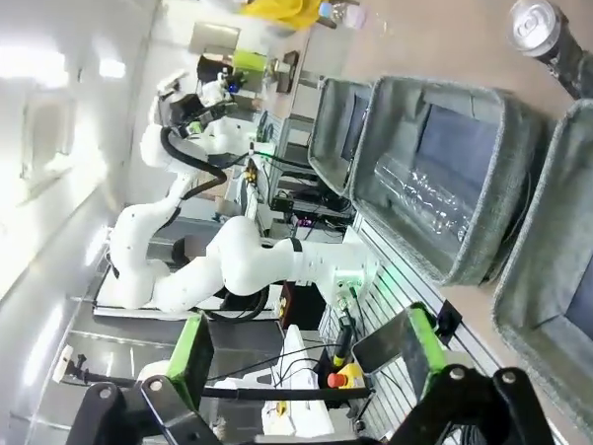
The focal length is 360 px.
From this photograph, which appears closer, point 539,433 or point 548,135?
point 539,433

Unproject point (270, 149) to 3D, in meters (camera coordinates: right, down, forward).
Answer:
(-0.164, -0.467, 2.255)

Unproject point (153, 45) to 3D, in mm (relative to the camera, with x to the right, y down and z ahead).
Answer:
(-1951, -2418, 4215)

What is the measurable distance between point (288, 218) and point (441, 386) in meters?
2.268

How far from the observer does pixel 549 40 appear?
20.1 centimetres

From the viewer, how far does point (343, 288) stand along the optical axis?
3.106ft

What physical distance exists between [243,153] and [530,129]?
2.175 metres

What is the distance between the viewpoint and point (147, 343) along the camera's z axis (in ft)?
10.519

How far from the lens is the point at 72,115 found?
270.2cm

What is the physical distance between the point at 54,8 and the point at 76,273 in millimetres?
2563

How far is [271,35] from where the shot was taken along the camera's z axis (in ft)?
15.254

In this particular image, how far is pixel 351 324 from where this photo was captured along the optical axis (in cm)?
92.6

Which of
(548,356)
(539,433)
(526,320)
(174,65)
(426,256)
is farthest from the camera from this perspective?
(174,65)

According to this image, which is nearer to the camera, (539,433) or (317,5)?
(539,433)

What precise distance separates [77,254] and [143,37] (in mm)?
2950

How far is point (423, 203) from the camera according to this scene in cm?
50.2

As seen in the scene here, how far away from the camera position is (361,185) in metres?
0.588
